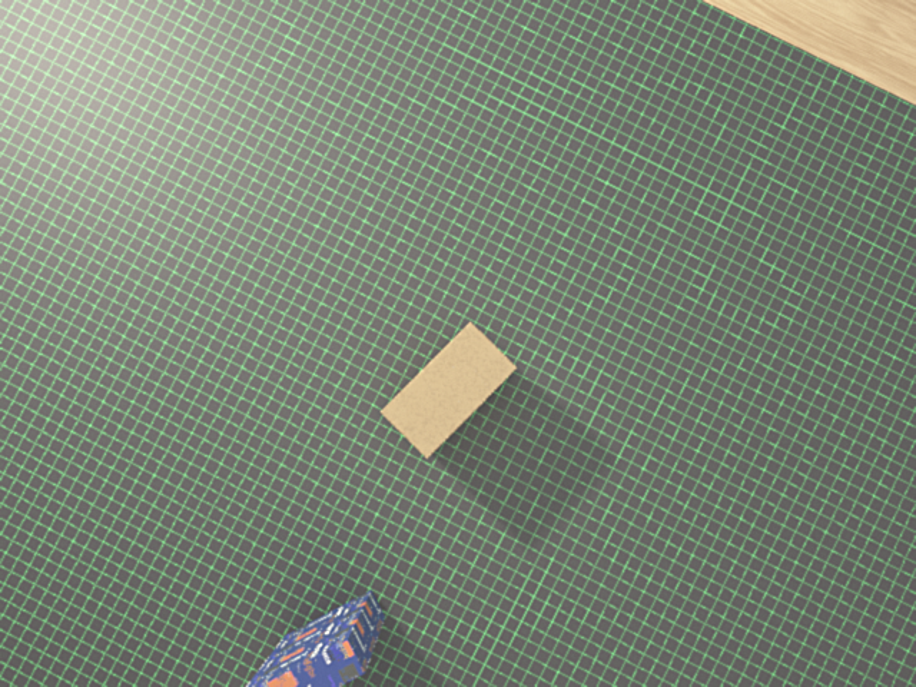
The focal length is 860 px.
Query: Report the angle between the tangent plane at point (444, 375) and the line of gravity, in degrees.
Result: 90
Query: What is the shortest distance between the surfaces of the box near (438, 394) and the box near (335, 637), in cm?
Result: 14.0
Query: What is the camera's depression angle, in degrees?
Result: 86
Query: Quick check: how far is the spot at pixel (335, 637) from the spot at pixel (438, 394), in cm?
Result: 21.2
